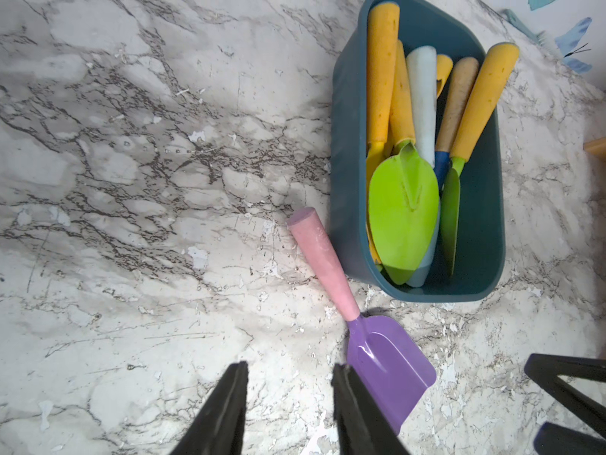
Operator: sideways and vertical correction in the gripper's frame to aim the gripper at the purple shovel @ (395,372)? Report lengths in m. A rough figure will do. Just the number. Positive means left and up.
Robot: [-0.10, -0.12]
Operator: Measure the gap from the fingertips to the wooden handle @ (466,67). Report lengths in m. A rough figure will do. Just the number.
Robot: 0.31
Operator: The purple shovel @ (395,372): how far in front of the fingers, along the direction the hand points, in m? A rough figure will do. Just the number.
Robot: 0.09
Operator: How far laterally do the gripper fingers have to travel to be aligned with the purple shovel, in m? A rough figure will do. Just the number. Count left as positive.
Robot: -0.10
